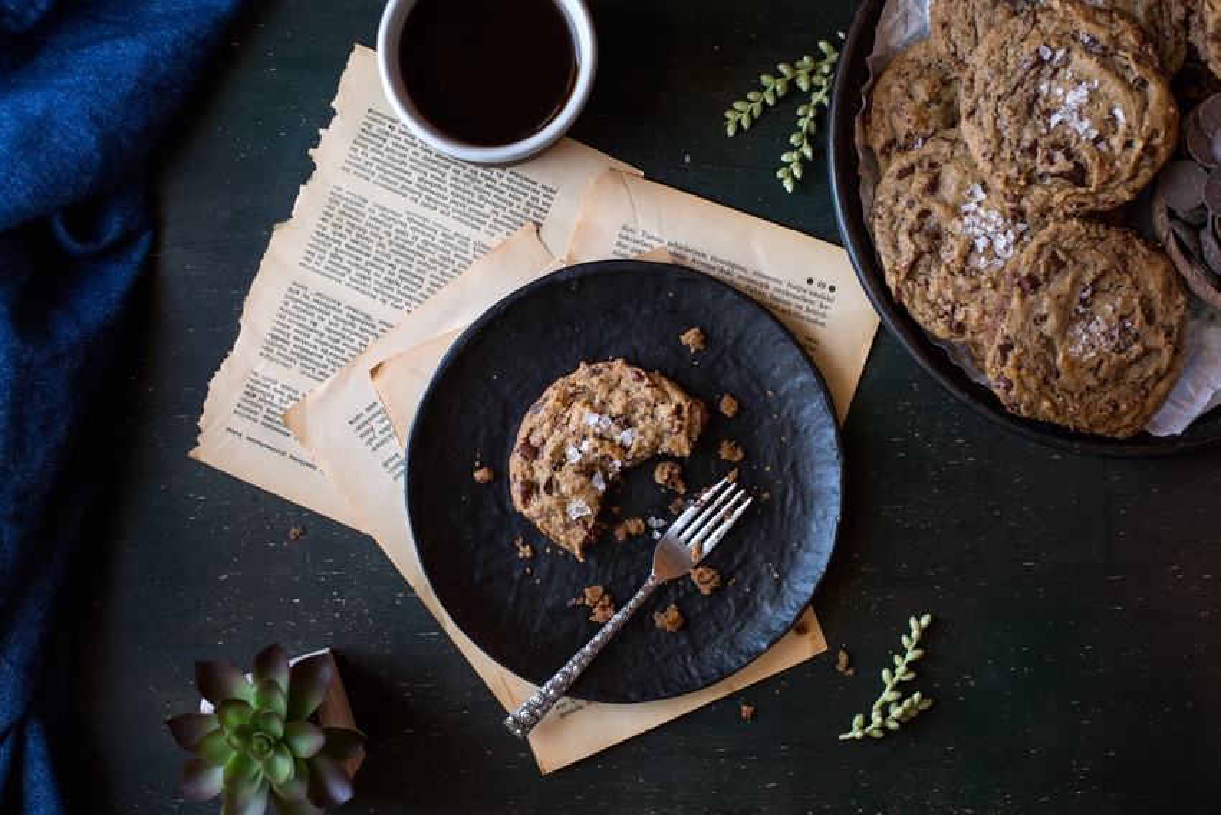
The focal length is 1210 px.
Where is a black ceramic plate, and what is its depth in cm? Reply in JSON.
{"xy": [553, 579], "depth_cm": 55.8}
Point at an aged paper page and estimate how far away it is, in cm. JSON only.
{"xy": [364, 270], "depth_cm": 57.0}
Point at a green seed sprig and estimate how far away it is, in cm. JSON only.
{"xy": [806, 112], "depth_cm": 55.6}
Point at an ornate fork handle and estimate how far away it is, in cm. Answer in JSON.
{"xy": [575, 666], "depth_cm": 54.3}
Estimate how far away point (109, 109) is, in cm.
54.8
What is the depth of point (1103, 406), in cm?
50.5
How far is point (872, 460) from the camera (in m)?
0.56
